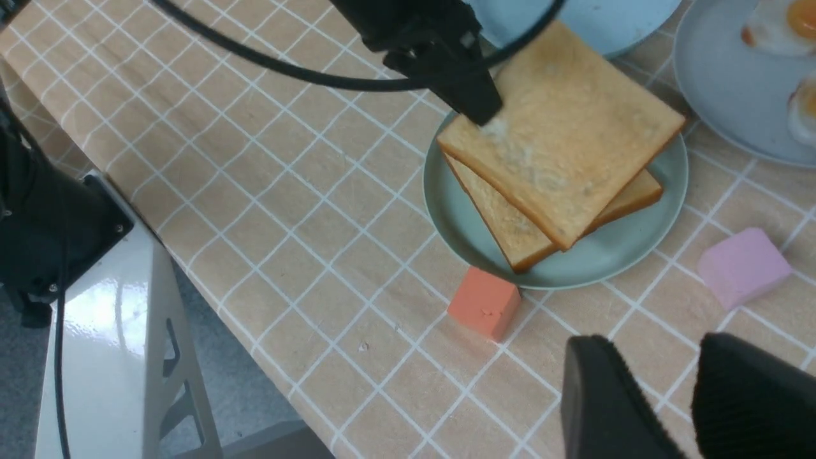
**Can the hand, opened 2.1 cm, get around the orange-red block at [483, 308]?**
No

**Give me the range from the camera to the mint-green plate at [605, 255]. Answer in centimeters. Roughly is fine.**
40 cm

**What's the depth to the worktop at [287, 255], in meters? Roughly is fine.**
0.46 m

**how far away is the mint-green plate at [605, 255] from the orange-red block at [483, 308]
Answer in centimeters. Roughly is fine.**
10 cm

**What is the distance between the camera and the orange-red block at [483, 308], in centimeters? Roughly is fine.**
37 cm

